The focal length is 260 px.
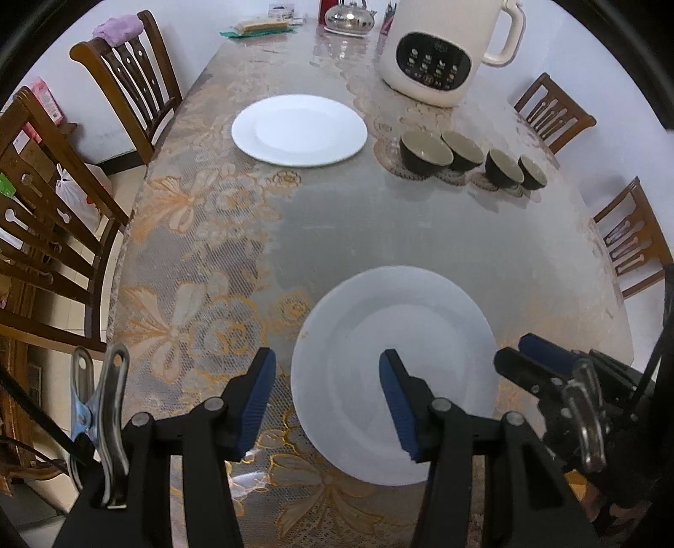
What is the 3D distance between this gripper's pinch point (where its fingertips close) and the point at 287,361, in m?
0.045

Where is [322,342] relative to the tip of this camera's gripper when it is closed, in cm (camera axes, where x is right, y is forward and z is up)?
(-0.3, 1.5, 0.4)

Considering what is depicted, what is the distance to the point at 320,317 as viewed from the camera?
149 mm

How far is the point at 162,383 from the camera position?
0.481ft

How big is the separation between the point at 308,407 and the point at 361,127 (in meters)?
0.278

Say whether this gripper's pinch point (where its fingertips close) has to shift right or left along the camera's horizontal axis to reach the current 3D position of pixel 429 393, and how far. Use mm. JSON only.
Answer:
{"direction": "right", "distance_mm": 37}

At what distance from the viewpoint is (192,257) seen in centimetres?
18.4

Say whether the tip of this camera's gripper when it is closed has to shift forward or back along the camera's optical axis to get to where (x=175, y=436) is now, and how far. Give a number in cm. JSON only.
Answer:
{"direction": "back", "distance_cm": 6.8}

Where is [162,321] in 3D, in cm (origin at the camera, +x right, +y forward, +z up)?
(-12.2, 16.3, -2.5)

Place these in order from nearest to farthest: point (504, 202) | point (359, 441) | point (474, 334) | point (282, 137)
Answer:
point (359, 441) < point (474, 334) < point (282, 137) < point (504, 202)

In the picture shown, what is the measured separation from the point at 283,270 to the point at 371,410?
11.4 cm

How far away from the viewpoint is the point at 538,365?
10.6 cm

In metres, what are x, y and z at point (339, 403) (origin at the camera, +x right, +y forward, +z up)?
(0.007, 0.135, -0.065)

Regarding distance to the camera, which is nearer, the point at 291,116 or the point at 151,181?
the point at 151,181

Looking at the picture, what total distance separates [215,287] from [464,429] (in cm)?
17.5

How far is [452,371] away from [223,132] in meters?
0.326

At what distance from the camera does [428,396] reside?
3.20 inches

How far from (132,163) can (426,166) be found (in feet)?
5.439

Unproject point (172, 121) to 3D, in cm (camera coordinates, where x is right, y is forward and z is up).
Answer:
(-21.0, 25.0, 22.7)

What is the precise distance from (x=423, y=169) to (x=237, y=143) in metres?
0.188

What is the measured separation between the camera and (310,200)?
0.710 feet

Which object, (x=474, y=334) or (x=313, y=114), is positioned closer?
(x=474, y=334)

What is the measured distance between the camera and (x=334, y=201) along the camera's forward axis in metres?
0.219

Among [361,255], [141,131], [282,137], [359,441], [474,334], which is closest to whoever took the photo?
[359,441]

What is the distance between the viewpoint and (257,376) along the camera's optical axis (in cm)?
9.4

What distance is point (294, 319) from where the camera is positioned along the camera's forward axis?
0.577 feet
